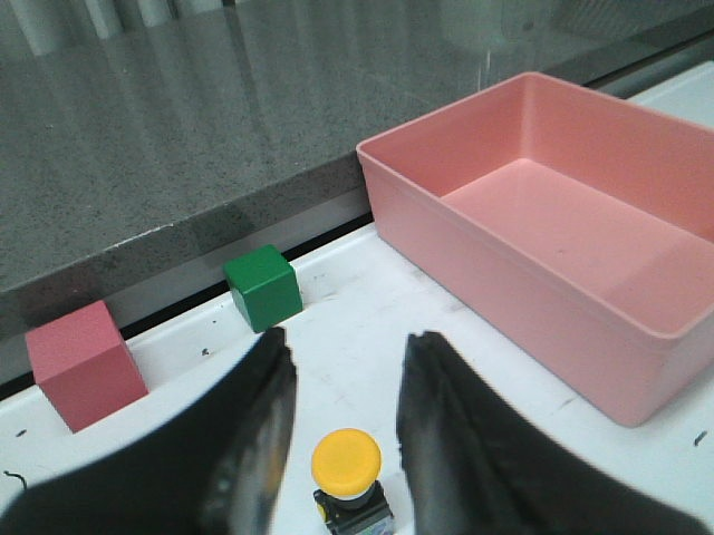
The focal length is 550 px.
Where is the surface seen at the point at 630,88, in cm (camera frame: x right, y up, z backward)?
(37.3, 21.1, -75.4)

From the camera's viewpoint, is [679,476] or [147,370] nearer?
[679,476]

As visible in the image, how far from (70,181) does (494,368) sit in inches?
16.97

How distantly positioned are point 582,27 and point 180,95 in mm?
527

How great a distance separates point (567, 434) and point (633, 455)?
0.040m

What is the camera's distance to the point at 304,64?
28.88 inches

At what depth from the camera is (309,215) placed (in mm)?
533

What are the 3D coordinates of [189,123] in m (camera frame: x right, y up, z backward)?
(-0.190, 0.135, -0.620)

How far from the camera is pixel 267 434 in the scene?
91 millimetres

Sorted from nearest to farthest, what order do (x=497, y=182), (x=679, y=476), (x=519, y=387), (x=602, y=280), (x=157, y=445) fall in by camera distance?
(x=157, y=445) → (x=679, y=476) → (x=519, y=387) → (x=602, y=280) → (x=497, y=182)

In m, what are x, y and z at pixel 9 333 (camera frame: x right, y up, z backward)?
(-0.272, -0.071, -0.431)

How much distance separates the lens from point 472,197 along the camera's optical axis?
598 millimetres

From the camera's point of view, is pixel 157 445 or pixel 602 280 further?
pixel 602 280

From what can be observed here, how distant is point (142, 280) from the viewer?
46.9cm

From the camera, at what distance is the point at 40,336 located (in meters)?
0.419

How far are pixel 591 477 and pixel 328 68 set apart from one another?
27.39 inches

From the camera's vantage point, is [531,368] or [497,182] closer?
[531,368]

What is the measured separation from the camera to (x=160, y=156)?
55.8 cm

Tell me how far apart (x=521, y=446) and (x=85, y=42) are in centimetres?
105.3

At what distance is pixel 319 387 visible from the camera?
42.4 centimetres

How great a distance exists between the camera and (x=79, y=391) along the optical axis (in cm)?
40.3

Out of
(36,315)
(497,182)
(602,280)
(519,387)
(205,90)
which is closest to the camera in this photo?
(519,387)

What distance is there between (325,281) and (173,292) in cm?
13.7
